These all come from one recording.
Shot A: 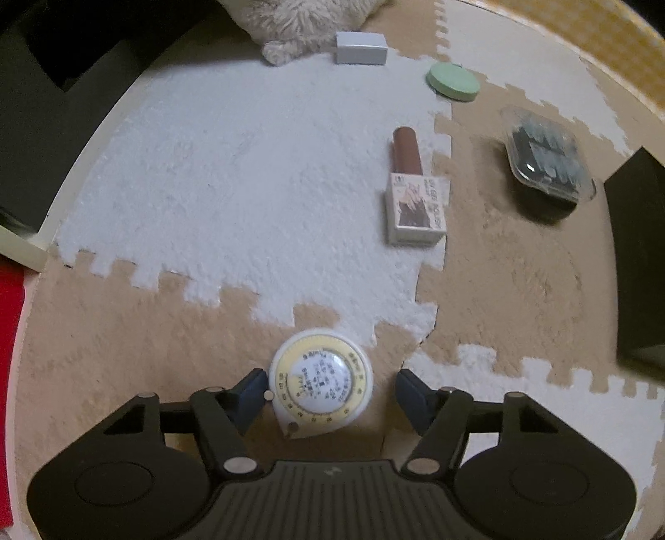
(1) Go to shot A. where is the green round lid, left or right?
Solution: Right.
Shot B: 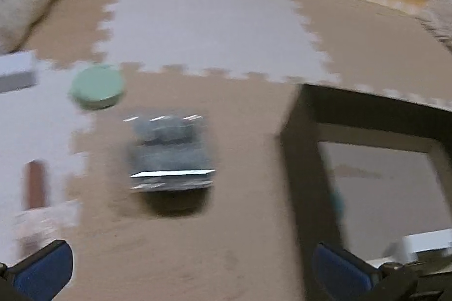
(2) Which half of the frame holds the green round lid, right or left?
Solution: Left.
